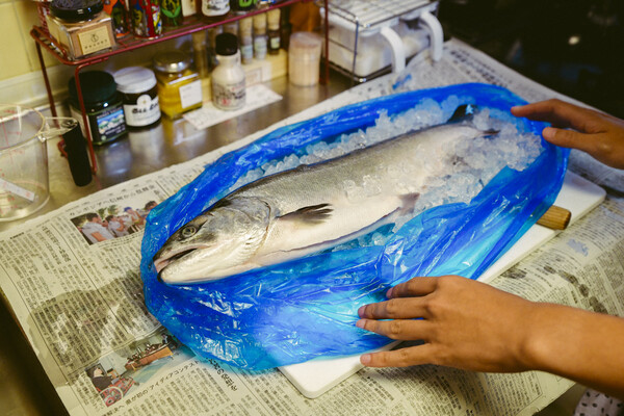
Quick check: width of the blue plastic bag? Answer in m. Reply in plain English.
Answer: The blue plastic bag is roughly 0.31 m across.
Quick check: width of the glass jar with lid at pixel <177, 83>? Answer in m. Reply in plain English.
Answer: The glass jar with lid at pixel <177, 83> is roughly 0.07 m across.
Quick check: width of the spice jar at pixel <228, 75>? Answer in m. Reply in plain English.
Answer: The spice jar at pixel <228, 75> is roughly 0.05 m across.
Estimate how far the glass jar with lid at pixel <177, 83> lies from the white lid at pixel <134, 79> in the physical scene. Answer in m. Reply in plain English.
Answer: The estimated distance from the glass jar with lid at pixel <177, 83> to the white lid at pixel <134, 79> is 0.09 m.
